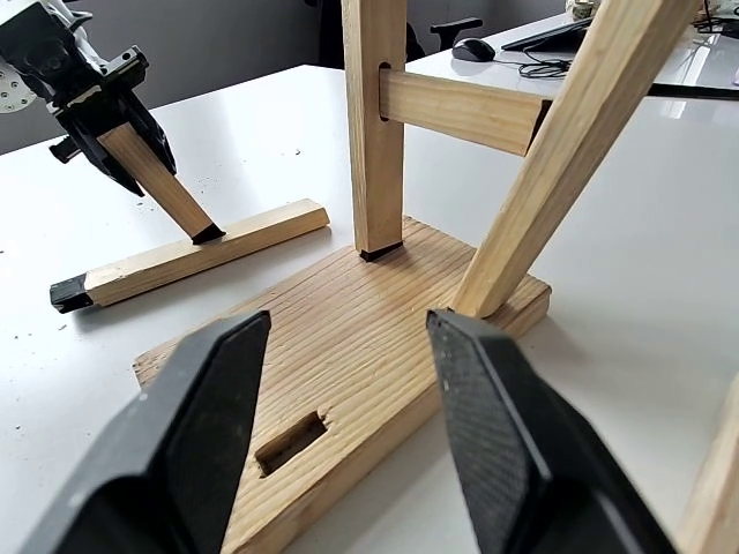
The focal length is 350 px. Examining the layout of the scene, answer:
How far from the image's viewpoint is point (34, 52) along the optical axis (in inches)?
8.64

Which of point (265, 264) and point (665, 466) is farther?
point (265, 264)

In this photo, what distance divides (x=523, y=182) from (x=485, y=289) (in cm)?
5.7

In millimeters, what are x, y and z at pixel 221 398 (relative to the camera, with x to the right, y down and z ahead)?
(-28, 21, 71)

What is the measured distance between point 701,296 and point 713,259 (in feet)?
0.155

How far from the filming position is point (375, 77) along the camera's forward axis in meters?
0.199

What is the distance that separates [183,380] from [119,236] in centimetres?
37.0

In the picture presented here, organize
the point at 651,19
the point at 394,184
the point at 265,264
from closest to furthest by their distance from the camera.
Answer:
the point at 651,19 → the point at 394,184 → the point at 265,264

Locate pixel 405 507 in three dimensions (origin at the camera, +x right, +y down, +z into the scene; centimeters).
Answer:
(2.1, 9.8, 16.3)

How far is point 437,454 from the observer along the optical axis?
178 millimetres

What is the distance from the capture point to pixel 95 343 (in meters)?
0.256

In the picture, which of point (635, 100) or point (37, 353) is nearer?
point (635, 100)

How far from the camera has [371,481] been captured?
172 millimetres

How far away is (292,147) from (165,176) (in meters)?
0.245

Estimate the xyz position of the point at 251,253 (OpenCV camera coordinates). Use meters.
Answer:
(-0.100, -0.040, 0.320)

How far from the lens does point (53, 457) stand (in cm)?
19.4

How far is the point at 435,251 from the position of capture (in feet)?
0.827

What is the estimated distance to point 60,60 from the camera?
230 millimetres

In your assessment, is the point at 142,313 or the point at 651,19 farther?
the point at 142,313

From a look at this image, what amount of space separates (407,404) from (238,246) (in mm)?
216

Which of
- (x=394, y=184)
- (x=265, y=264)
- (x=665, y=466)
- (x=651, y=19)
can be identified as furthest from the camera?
(x=265, y=264)

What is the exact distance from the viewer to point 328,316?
0.218m

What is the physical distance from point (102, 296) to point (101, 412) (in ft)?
0.349
